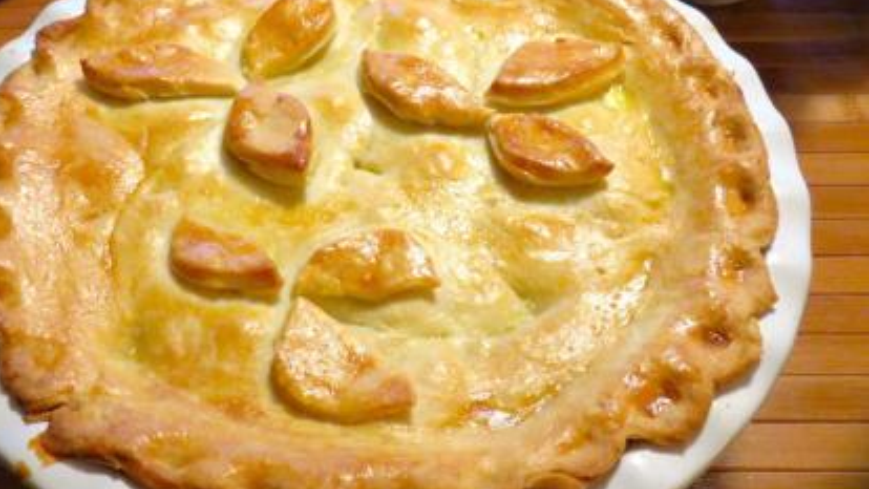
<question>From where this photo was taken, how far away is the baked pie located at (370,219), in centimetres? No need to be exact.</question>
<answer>39cm</answer>
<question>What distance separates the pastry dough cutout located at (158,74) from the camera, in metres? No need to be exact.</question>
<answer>0.42m</answer>
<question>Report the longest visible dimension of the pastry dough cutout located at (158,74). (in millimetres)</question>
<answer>56mm</answer>
